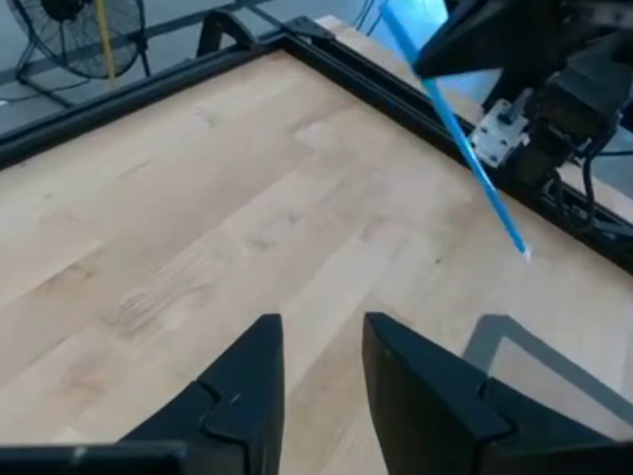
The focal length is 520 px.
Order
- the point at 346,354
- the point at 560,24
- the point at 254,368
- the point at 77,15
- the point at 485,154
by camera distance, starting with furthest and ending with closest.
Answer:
the point at 77,15 > the point at 485,154 > the point at 346,354 > the point at 560,24 > the point at 254,368

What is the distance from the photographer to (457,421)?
2.57 inches

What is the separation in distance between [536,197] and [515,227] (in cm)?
7.8

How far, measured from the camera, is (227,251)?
1.448ft

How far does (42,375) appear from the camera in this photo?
12.52 inches

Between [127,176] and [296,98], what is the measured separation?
26.5 cm

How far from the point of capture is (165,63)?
220.1 centimetres

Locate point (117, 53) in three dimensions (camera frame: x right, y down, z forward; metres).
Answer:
(-0.664, -0.613, 1.670)

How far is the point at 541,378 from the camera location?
1.553 ft

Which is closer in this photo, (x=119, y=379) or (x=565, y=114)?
(x=119, y=379)

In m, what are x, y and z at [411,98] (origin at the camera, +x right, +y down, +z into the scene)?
(0.126, -0.188, 0.713)

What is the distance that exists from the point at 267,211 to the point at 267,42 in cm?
30.4

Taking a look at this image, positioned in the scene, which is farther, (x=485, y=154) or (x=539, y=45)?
(x=485, y=154)

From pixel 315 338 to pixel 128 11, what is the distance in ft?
5.087

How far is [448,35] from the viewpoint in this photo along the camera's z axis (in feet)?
1.050

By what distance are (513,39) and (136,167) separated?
1.072 ft

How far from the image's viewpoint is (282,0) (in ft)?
9.947

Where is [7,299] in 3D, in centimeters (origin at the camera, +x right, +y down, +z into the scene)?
(-21.6, 4.3, 34.1)

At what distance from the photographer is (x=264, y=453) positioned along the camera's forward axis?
71 millimetres

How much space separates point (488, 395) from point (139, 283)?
14.01 inches

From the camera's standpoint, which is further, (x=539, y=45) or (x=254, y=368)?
(x=539, y=45)

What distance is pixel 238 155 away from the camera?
53.3cm

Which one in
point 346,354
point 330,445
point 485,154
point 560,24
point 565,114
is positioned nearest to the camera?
point 560,24
